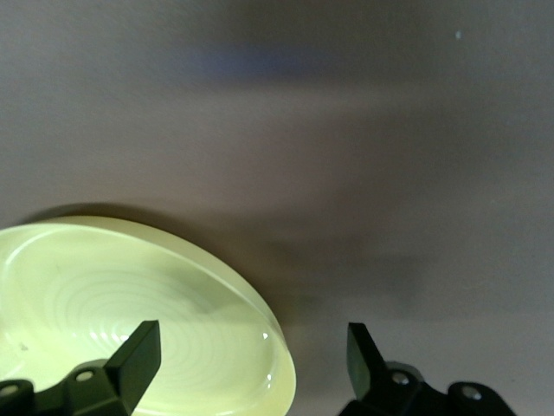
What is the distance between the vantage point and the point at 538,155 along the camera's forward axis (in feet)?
0.381

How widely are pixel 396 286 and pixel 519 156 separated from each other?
7.2cm

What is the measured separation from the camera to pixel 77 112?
0.127 metres

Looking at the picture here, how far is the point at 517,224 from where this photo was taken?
130 mm

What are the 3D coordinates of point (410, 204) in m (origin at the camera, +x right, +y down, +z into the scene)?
(0.052, -0.002, 0.131)

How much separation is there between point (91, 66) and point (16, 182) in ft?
0.228

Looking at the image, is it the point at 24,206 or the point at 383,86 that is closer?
the point at 383,86

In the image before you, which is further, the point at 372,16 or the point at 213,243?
the point at 213,243

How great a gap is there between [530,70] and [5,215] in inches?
8.67

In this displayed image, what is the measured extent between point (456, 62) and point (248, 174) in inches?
3.16

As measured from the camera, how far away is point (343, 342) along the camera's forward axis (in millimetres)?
176

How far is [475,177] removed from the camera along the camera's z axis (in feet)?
0.402

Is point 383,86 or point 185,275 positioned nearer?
point 383,86

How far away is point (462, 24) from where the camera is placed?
0.326ft

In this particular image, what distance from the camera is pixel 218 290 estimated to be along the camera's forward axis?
16.2cm

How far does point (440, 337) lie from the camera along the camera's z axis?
16.6 cm

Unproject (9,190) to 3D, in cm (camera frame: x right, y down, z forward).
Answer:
(-12.2, -0.9, 15.0)
